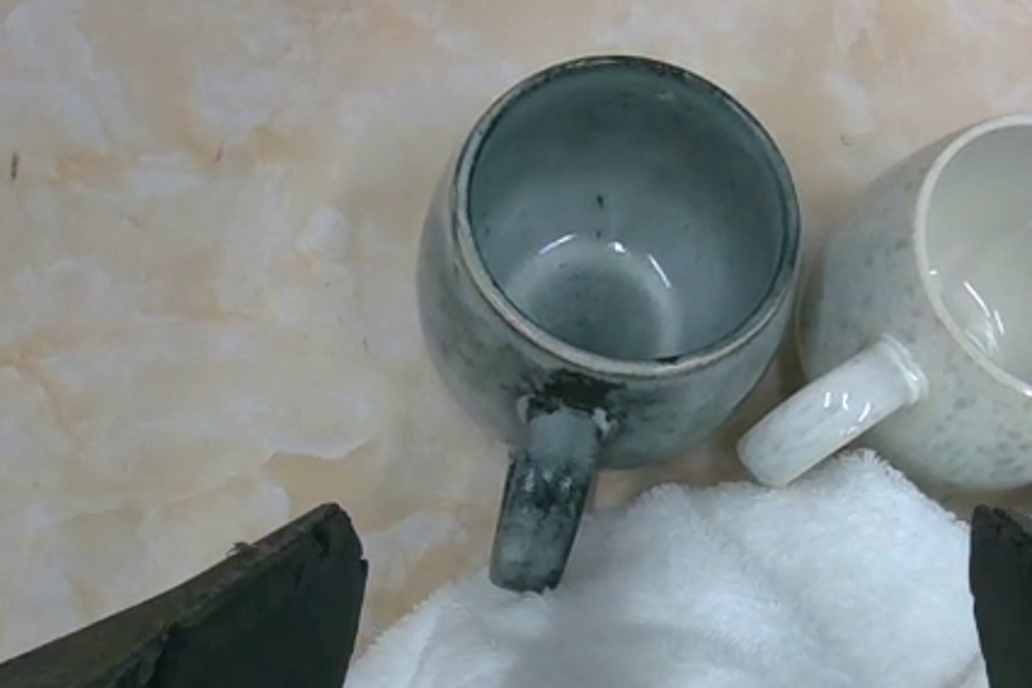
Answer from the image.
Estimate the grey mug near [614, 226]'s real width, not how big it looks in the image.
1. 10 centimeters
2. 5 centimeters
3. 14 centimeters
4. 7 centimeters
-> 1.
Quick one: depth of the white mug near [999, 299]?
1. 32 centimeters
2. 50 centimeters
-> 1.
